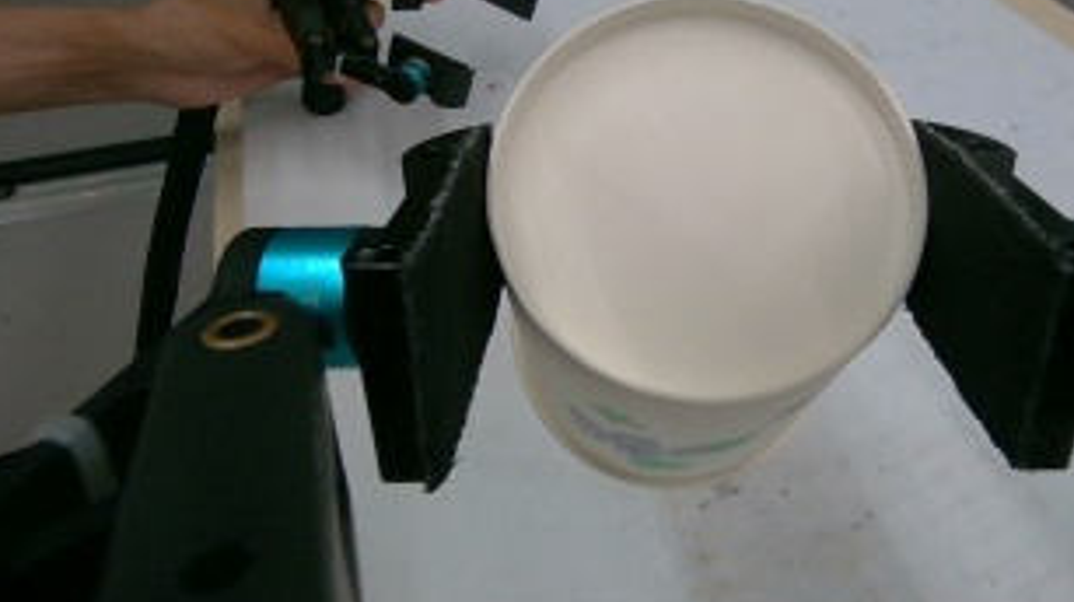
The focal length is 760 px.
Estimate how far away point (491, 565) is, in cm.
25.7
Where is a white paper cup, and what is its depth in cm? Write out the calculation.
Location: (708, 204)
Opposite edges: (531, 75), (835, 369)
Size in pixels = sqrt((835 - 531)^2 + (369 - 75)^2) = 423 px
Actual size: about 5.3 cm
Depth = focal length * actual size / size in pixels = 760 * 5.3 / 423 = 9.5 cm
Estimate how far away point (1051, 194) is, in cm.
39.1
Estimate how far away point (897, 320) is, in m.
0.332
